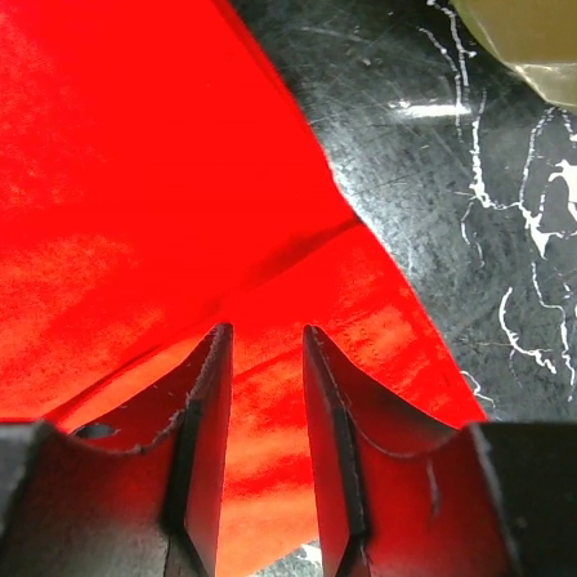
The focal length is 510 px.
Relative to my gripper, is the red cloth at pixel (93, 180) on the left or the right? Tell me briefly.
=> To grasp the red cloth at pixel (93, 180), the jaws have to slide left.
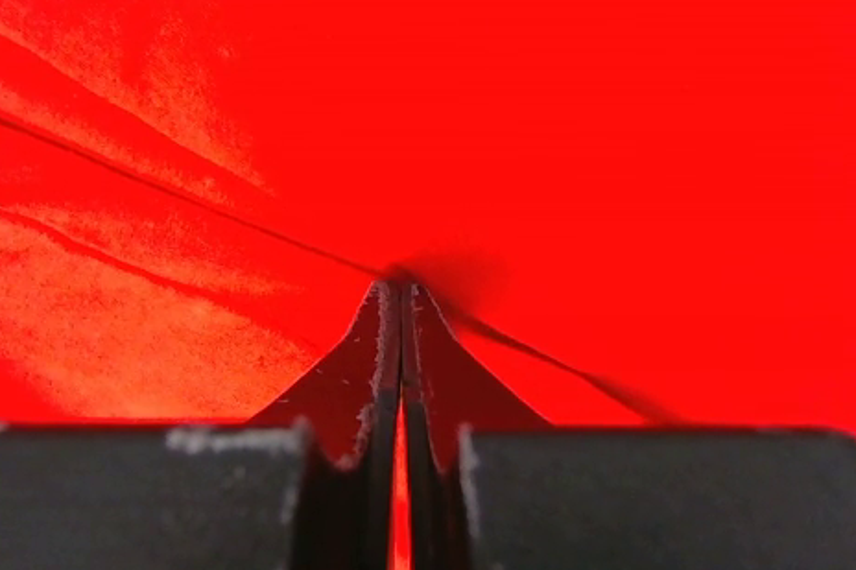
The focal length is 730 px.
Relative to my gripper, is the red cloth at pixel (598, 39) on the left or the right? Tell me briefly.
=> To grasp the red cloth at pixel (598, 39), the jaws have to slide right.
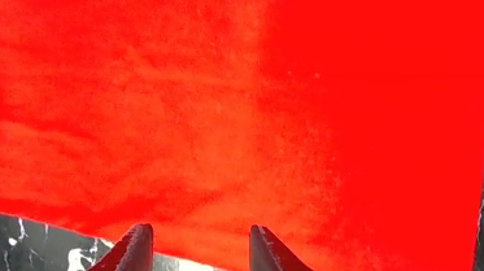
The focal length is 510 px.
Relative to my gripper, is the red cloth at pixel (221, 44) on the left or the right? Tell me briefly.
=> To grasp the red cloth at pixel (221, 44), the jaws have to slide right.
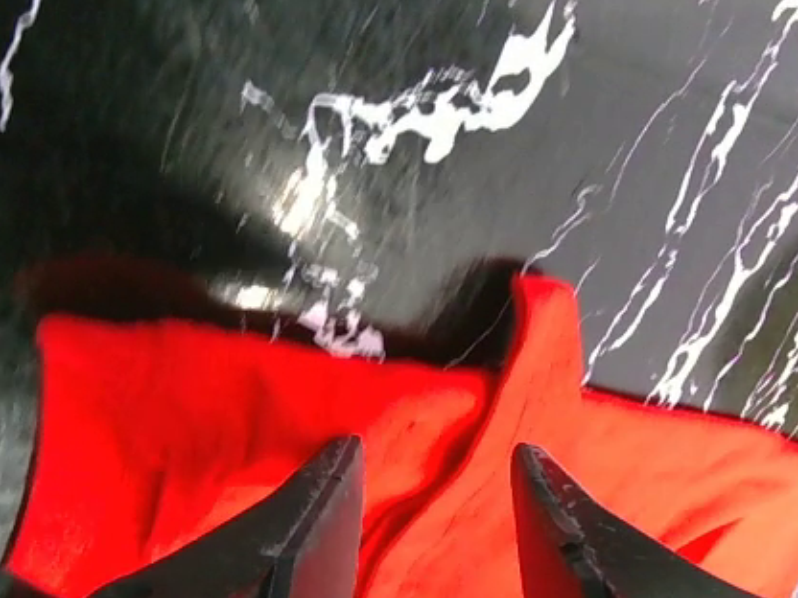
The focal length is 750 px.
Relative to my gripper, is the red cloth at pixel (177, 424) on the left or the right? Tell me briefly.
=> To grasp the red cloth at pixel (177, 424), the jaws have to slide left.
